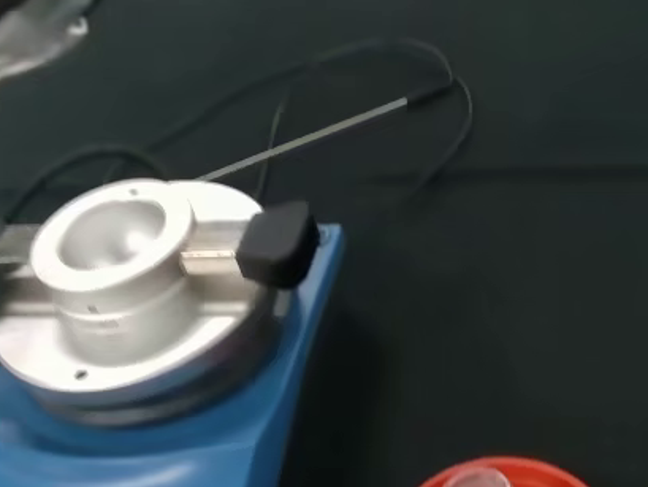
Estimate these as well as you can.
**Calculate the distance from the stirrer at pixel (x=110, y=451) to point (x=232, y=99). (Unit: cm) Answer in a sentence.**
The straight-line distance between the stirrer at pixel (x=110, y=451) and point (x=232, y=99) is 38.9cm.

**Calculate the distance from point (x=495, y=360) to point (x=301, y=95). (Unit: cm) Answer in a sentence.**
The straight-line distance between point (x=495, y=360) and point (x=301, y=95) is 31.7cm.

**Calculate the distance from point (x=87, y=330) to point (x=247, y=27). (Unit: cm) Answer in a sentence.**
The straight-line distance between point (x=87, y=330) and point (x=247, y=27) is 46.4cm.

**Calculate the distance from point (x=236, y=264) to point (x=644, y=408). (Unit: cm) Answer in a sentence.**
The straight-line distance between point (x=236, y=264) and point (x=644, y=408) is 20.4cm.

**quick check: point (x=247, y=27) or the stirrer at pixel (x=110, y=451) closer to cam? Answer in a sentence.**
From the camera's viewpoint, the closer of point (x=247, y=27) and the stirrer at pixel (x=110, y=451) is the stirrer at pixel (x=110, y=451).

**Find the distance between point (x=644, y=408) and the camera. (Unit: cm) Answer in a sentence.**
Point (x=644, y=408) lies at roughly 45.3cm from the camera.

